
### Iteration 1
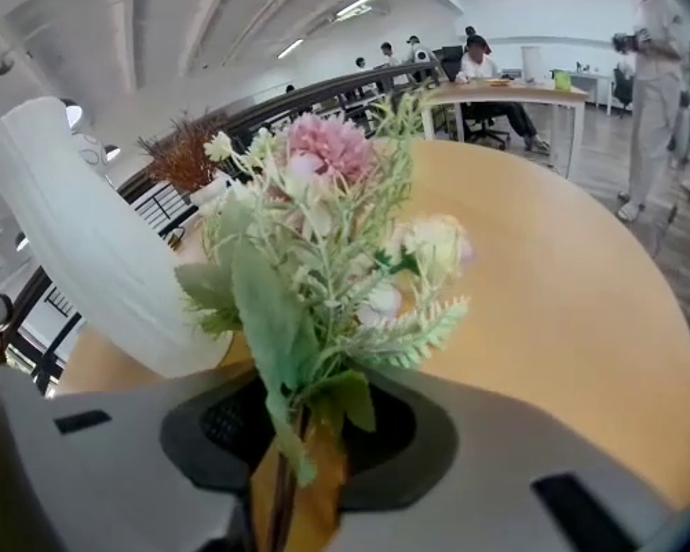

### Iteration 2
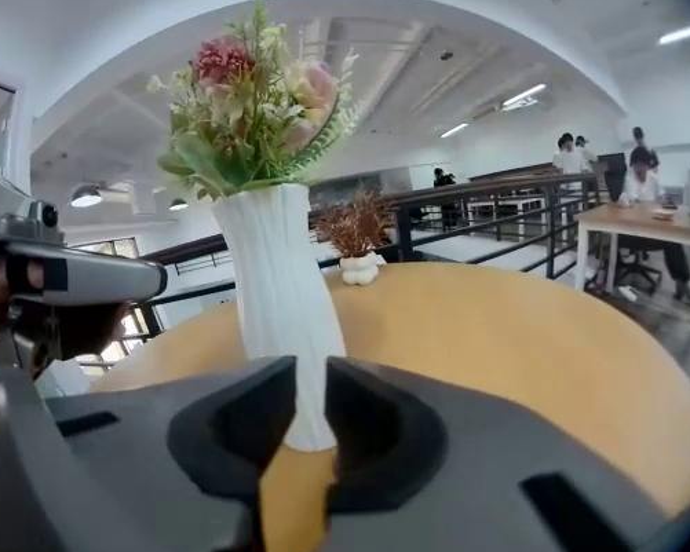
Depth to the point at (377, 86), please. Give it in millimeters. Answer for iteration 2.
3127 mm or so.
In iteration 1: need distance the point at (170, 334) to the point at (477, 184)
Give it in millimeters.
They're about 318 mm apart.
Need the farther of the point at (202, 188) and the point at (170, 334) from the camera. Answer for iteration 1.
The point at (202, 188) is the farther one.
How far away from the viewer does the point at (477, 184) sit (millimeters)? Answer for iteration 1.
About 196 mm from the camera.
